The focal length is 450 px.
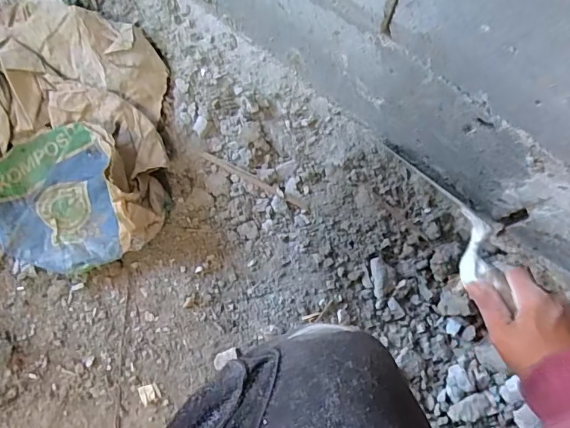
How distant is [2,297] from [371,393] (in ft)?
1.502

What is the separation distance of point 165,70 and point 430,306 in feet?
1.405

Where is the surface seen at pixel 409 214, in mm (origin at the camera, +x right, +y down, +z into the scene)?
(139, 0, 516)

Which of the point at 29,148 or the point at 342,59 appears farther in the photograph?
the point at 29,148

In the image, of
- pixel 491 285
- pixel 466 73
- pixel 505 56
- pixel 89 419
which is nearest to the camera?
pixel 505 56

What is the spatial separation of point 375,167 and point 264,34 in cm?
19.1

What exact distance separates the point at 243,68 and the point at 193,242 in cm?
21.8

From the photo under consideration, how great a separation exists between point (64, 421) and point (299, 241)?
329 mm

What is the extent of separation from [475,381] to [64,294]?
18.90 inches

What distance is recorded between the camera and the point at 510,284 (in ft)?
1.382

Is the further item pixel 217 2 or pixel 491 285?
pixel 217 2

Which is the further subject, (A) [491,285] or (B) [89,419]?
(B) [89,419]

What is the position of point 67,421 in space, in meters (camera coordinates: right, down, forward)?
(-0.241, 0.229, 0.496)

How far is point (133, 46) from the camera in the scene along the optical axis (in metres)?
0.553

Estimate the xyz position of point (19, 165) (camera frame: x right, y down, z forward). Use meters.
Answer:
(-0.307, -0.056, 0.519)

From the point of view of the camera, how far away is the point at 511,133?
14.42 inches

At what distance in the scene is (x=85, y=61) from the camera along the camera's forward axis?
551mm

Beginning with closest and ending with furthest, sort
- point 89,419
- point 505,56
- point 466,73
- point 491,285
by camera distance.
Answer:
1. point 505,56
2. point 466,73
3. point 491,285
4. point 89,419

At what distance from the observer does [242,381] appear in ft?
0.938

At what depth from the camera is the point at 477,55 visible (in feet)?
1.069

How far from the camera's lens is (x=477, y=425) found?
496 millimetres

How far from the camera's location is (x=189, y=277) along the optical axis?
52.4 cm

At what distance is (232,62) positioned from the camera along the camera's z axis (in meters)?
0.552
